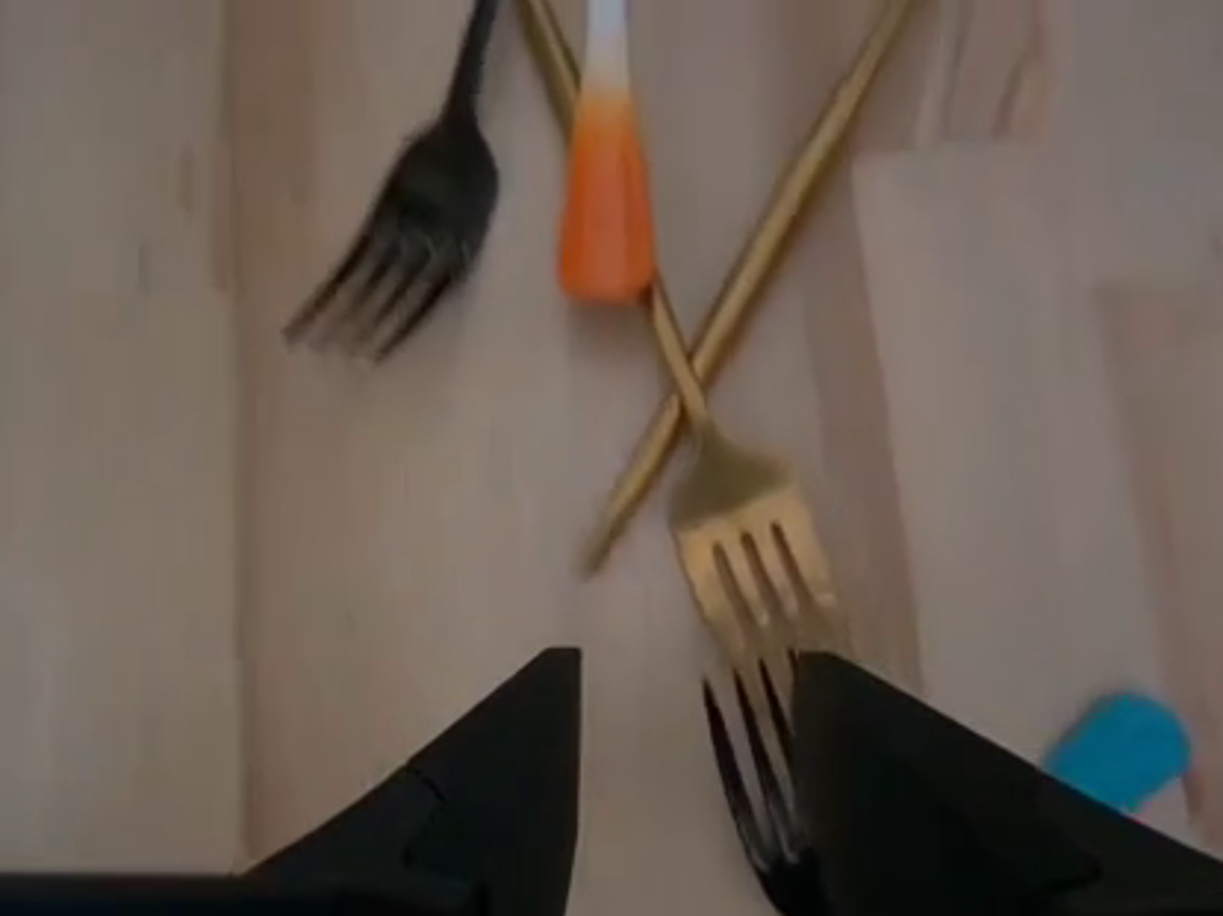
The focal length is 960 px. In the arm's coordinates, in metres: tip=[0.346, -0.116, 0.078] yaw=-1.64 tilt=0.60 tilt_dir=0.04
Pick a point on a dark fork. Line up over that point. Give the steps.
Dark fork: at (764, 796)
Where the gripper would land: (701, 739)
Error right in the picture ≈ 0.012 m
Error up in the picture ≈ -0.011 m
Picture right, in the arm's axes = (cos(yaw), sin(yaw)) = (cos(-1.64), sin(-1.64)) = (-0.069, -0.998)
Picture up, in the arm's axes = (-sin(yaw), cos(yaw)) = (0.998, -0.069)
Move = error right × picture right + error up × picture up = 0.012 × (-0.069, -0.998) + (-0.011) × (0.998, -0.069) = (-0.012, -0.011) m
New position = tip + move = (0.346, -0.116) + (-0.012, -0.011) = (0.334, -0.127) m
Distance to move = √((-0.012)² + (-0.011)²) = 0.016 m
Lined up already (within 0.02 m)? 0.016 < 0.02, so yes
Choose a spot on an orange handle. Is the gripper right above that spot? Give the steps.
Orange handle: at (605, 201)
Where the gripper would land: (701, 739)
Error right in the picture ≈ -0.016 m
Error up in the picture ≈ 0.104 m
Picture right, in the arm's axes = (cos(yaw), sin(yaw)) = (cos(-1.64), sin(-1.64)) = (-0.069, -0.998)
Picture up, in the arm's axes = (-sin(yaw), cos(yaw)) = (0.998, -0.069)
Move = error right × picture right + error up × picture up = -0.016 × (-0.069, -0.998) + 0.104 × (0.998, -0.069) = (0.105, 0.009) m
New position = tip + move = (0.346, -0.116) + (0.105, 0.009) = (0.451, -0.107) m
Distance to move = √(0.105² + 0.009²) = 0.105 m
Lined up (within 0.02 m)? 0.105 ≥ 0.02, so no
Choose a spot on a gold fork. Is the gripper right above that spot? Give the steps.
Gold fork: at (755, 561)
Where the gripper would land: (701, 739)
Error right in the picture ≈ 0.012 m
Error up in the picture ≈ 0.035 m
Picture right, in the arm's axes = (cos(yaw), sin(yaw)) = (cos(-1.64), sin(-1.64)) = (-0.069, -0.998)
Picture up, in the arm's axes = (-sin(yaw), cos(yaw)) = (0.998, -0.069)
Move = error right × picture right + error up × picture up = 0.012 × (-0.069, -0.998) + 0.035 × (0.998, -0.069) = (0.034, -0.014) m
New position = tip + move = (0.346, -0.116) + (0.034, -0.014) = (0.380, -0.130) m
Distance to move = √(0.034² + (-0.014)²) = 0.037 m
Lined up (within 0.02 m)? 0.037 ≥ 0.02, so no
